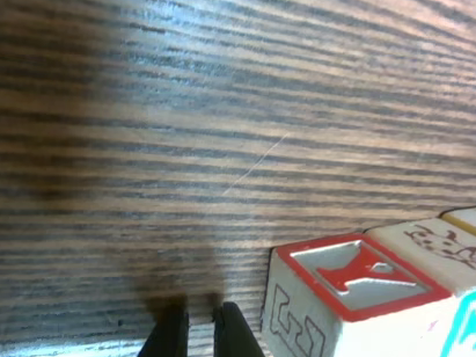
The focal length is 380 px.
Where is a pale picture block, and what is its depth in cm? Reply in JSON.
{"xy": [354, 306], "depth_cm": 7.7}
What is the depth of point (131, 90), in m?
0.072
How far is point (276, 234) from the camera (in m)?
0.097
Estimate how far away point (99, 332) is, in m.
0.090
